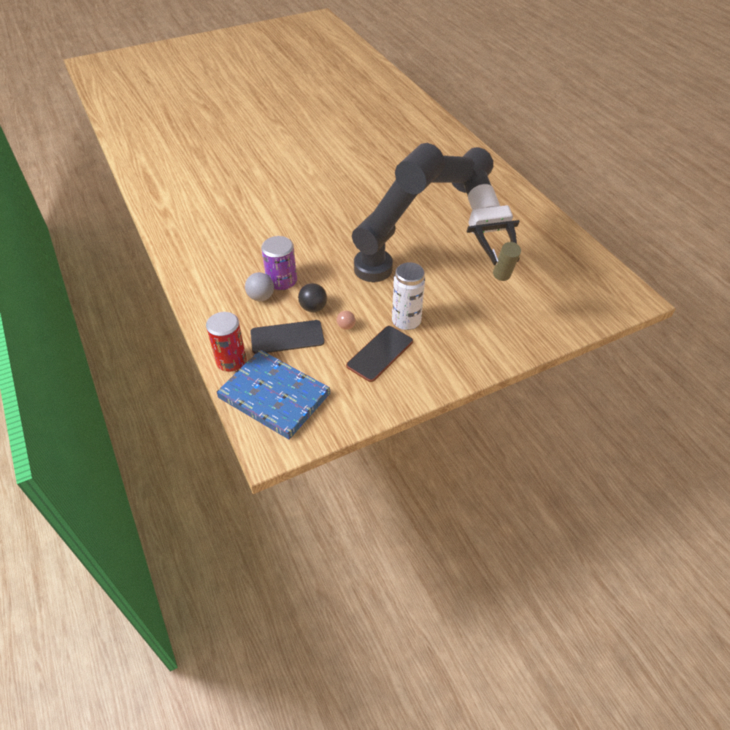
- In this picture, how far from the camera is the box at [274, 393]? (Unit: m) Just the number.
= 1.29
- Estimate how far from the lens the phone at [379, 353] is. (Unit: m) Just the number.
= 1.38
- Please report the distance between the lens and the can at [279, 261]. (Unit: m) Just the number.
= 1.45
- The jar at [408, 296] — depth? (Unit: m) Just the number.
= 1.35
